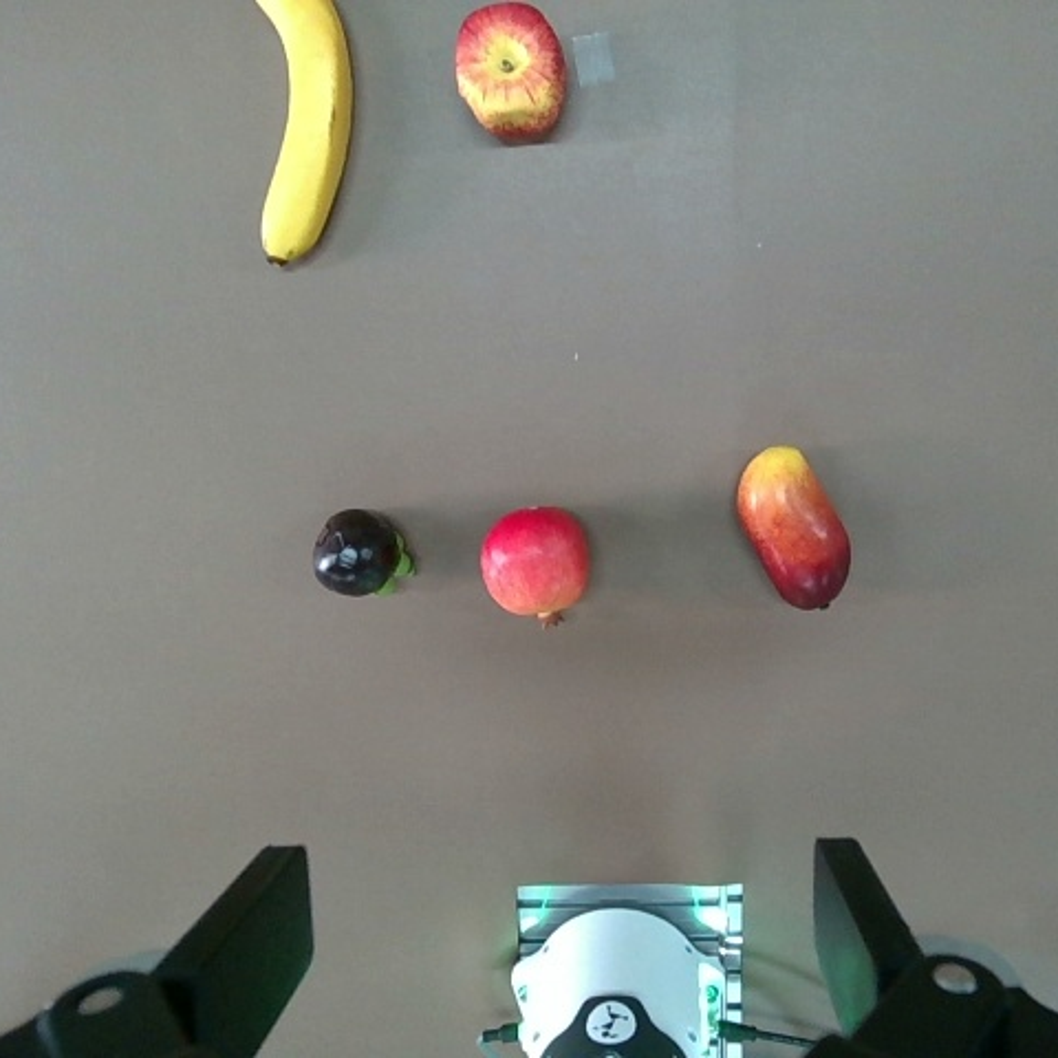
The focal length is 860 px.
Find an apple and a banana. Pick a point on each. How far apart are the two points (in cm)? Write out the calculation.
Apple: pixel (510, 60), depth ≈ 50.1 cm
Banana: pixel (309, 170), depth ≈ 55.1 cm
Difference across the image ≈ 14.4 cm
Depth difference = 55.1 − 50.1 = 5.0 cm
Straight-line distance = √(difference across the image² + depth difference²) = √(14.4² + 5.0²) = 15.2 cm
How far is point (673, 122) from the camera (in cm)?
56.3
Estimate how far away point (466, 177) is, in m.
0.576
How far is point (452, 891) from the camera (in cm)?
74.4
